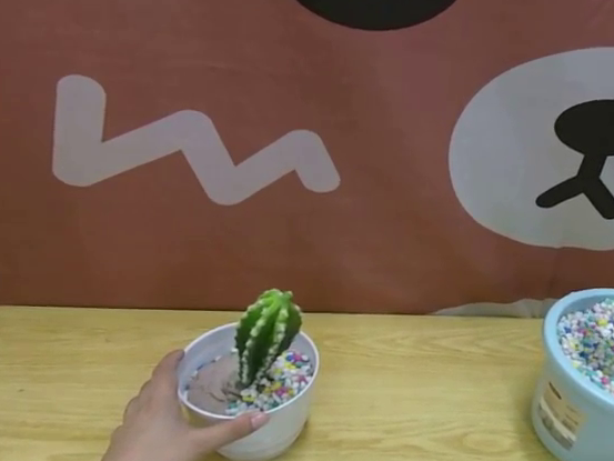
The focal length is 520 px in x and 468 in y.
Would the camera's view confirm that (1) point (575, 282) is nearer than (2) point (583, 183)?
No

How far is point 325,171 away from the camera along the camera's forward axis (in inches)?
23.75

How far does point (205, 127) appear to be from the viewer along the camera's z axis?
0.587 m

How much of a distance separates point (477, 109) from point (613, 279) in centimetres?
33.6

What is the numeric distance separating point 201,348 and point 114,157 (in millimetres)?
241

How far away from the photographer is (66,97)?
58.4 centimetres

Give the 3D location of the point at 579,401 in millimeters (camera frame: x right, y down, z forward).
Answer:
(250, 178, 439)

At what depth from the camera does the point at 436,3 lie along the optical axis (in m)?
0.490

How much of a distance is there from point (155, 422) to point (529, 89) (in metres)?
0.486

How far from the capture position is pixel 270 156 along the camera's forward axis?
0.599 m

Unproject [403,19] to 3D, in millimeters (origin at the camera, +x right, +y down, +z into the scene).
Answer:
(91, -220, 500)

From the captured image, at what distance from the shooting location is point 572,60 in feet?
1.628

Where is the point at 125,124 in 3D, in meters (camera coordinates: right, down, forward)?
(-0.175, -0.117, 0.596)

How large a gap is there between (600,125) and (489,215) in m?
0.170

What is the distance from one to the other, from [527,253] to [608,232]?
0.108 meters

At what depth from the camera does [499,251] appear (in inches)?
25.71

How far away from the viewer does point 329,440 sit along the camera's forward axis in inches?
21.79

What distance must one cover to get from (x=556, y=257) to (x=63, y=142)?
58.4cm

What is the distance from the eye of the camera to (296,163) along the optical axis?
0.602 metres
